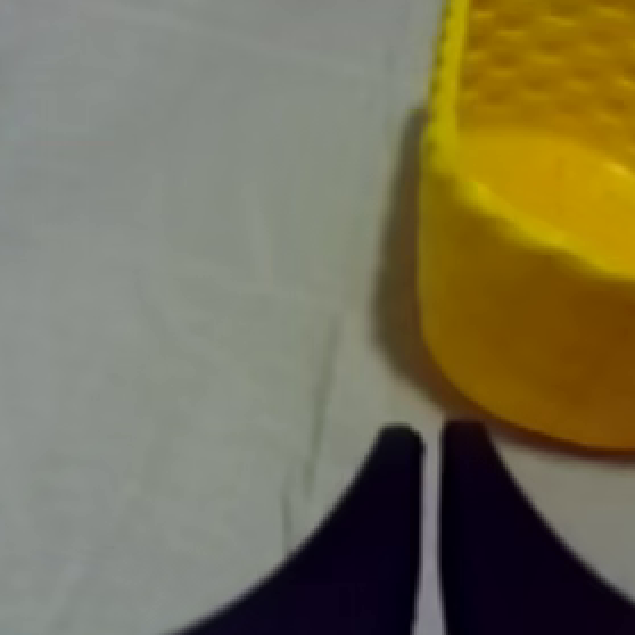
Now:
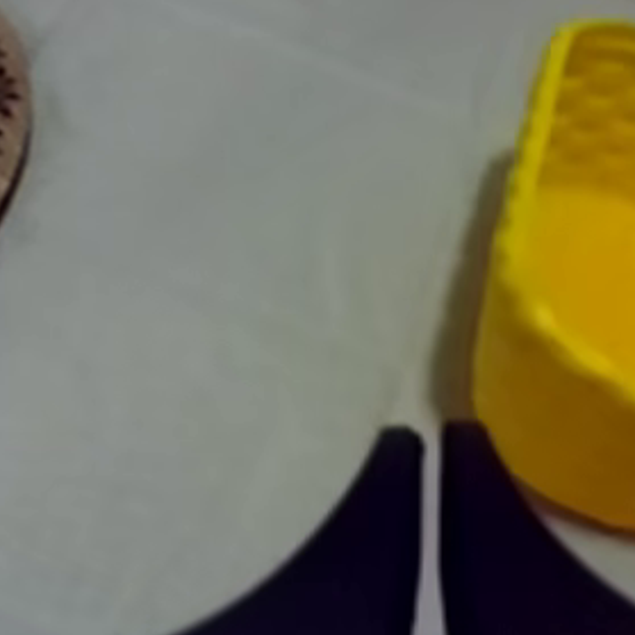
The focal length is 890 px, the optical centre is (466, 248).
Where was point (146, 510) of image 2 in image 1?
[87, 482]
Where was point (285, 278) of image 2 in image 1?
[211, 237]
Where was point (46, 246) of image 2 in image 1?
out of view
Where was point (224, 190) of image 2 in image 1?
[140, 160]
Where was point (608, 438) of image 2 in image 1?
[572, 326]
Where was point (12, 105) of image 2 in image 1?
out of view
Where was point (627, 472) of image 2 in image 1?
[597, 369]
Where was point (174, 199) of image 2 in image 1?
[89, 173]
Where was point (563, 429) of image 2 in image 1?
[522, 327]
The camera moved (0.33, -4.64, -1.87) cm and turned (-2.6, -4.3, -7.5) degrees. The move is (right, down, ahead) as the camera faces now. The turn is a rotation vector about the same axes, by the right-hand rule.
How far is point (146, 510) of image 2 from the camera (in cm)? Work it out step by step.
Match in image 1: (87, 482)
Lens distortion: too large to triangulate
Depth by eye ≈ 29.8 cm
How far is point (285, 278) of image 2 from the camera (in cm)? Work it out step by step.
Match in image 1: (211, 237)
Lens distortion: too large to triangulate
Depth by eye ≈ 38.2 cm
